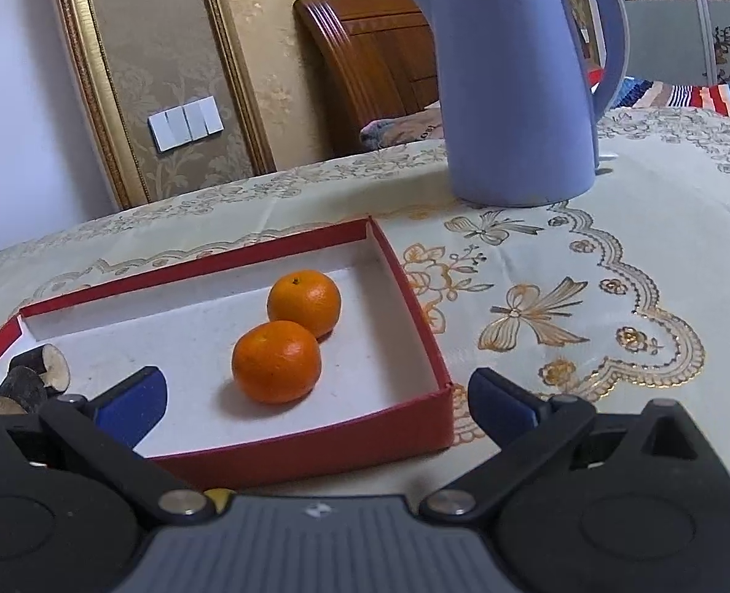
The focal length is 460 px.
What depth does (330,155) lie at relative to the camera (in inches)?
51.04

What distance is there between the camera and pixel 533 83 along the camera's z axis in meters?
0.33

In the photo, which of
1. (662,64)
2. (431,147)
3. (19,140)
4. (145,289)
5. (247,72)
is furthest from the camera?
(662,64)

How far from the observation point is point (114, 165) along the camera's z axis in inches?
34.16

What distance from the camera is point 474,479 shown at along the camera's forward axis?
0.217ft

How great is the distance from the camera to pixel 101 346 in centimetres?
30.3

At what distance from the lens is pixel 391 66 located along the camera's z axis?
4.074ft

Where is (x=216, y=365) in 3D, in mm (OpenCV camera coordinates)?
(-87, 42, 260)

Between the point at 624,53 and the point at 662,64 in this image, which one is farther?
the point at 662,64

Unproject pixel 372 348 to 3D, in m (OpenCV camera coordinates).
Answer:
(0.004, 0.028, 0.249)

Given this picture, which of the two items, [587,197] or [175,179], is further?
[175,179]

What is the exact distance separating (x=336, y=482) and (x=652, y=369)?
15.2cm

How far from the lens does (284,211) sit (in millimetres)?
490

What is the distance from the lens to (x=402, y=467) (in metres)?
0.18

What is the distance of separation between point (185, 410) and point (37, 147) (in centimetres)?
96.0

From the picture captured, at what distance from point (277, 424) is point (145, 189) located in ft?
3.00

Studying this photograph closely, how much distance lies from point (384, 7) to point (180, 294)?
4.236ft

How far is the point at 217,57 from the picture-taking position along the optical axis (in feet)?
3.17

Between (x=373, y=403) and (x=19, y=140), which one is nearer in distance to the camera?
(x=373, y=403)

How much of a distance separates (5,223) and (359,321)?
3.222ft

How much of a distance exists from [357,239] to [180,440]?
18.5 centimetres

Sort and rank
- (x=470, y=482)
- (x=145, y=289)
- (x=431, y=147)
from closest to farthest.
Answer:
1. (x=470, y=482)
2. (x=145, y=289)
3. (x=431, y=147)

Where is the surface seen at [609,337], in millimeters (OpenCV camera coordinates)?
(126, 23, 211)
